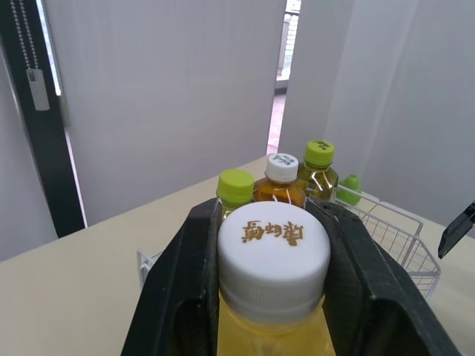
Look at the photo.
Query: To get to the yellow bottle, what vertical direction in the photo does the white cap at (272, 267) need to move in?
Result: up
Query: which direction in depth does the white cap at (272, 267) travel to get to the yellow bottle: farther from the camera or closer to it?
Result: farther
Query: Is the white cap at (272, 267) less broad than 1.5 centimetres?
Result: no
